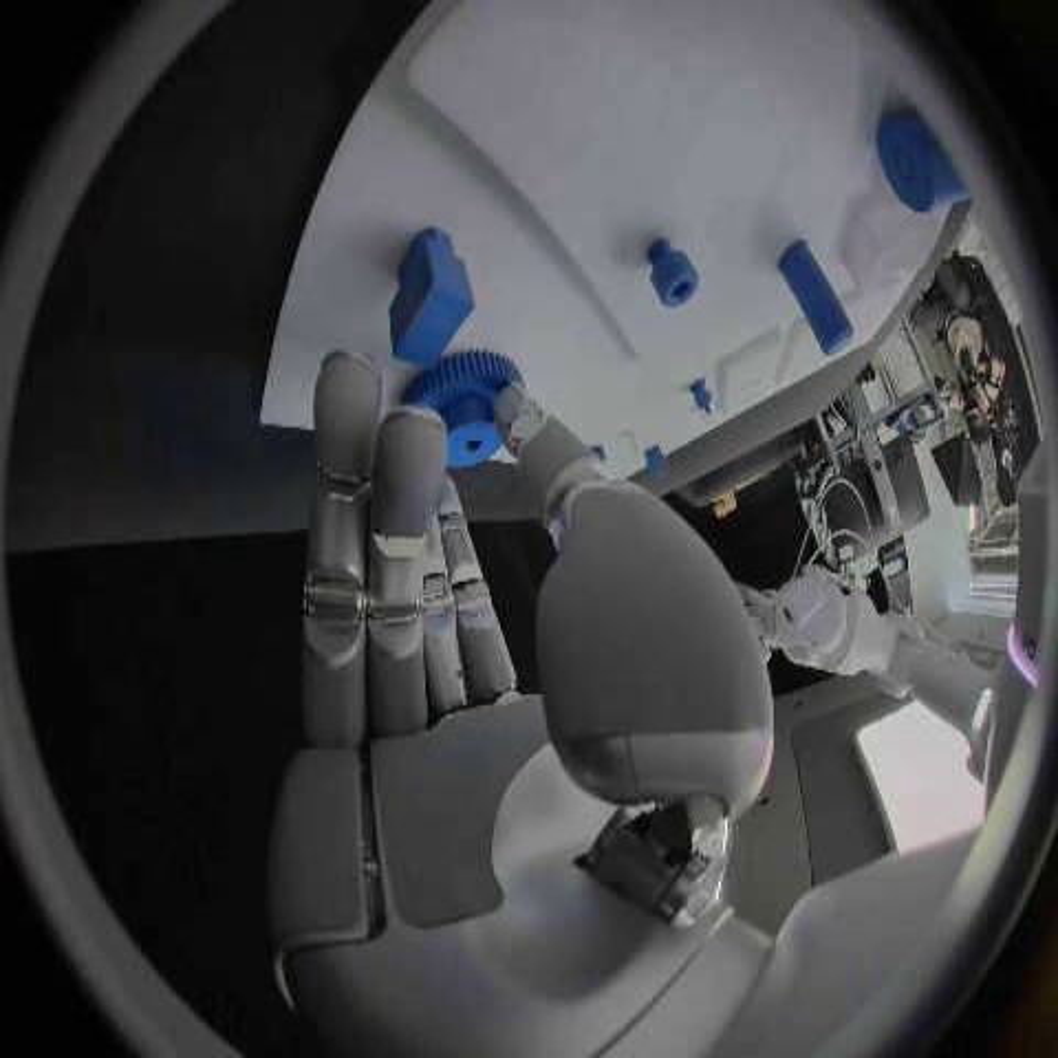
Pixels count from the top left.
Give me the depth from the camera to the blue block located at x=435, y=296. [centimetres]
About 5.7cm.

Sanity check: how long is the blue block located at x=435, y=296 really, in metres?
close to 0.031m

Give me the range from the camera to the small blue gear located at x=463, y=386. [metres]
I'd say 0.119m.

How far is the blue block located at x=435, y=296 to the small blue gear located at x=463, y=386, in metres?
Estimated: 0.063m.

